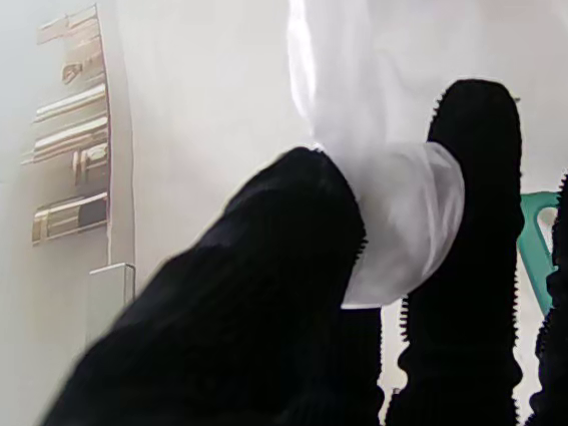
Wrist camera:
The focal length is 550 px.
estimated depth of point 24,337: 33.9 inches
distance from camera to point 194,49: 38.9 inches
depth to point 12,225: 37.8 inches
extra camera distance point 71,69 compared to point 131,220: 7.5 inches
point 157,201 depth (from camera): 34.6 inches
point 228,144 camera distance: 34.6 inches
